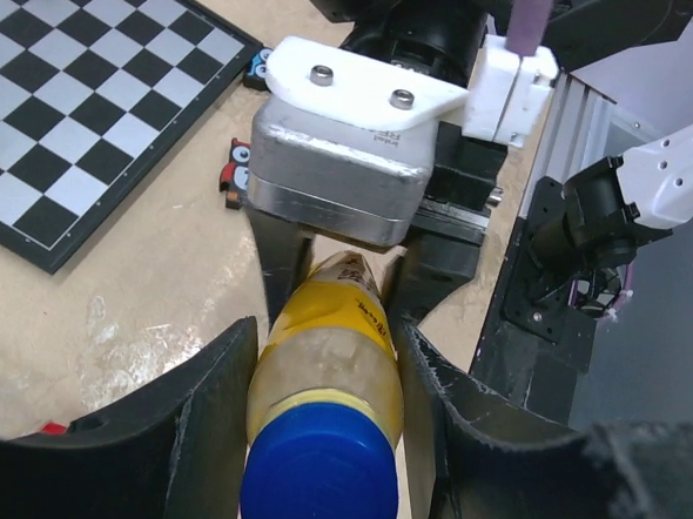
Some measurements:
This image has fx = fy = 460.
The distance from the camera to the surface at (18,404) is 34 cm.
Depth-wise, of the surface at (92,118) and the surface at (403,157), the nearer is the surface at (403,157).
Looking through the camera, the surface at (139,65) is about 45 cm away.
The distance between the lens and the surface at (13,258) is 38 cm.
Of the surface at (269,253) and the surface at (160,424), nearest the camera position is the surface at (160,424).
The straight-line distance between the surface at (13,258) and the surface at (160,424) is 39 cm.
